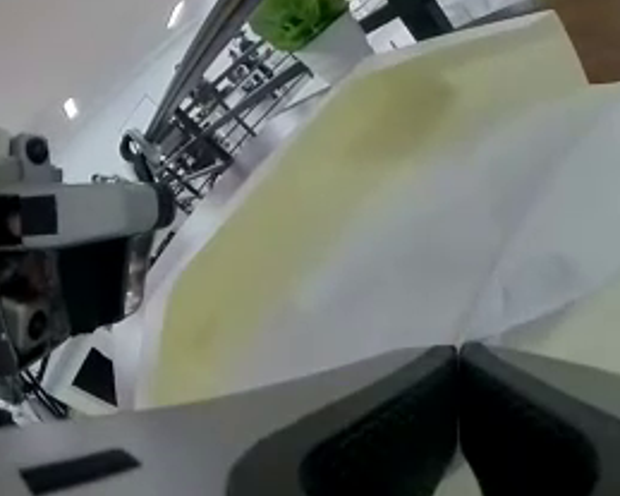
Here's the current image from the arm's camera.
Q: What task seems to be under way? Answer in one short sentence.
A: The gripper seems to be handling a yellow and white cloth or sheet, perhaps to fold or spread it.
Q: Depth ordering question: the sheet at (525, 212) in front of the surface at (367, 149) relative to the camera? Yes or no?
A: Yes.
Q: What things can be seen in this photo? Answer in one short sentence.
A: There are dark gripper fingers, a yellow and white cloth or sheet, a green plant in a white pot, robotic equipment on the left, metal framing and ceiling lights.
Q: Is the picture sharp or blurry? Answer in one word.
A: Blurry
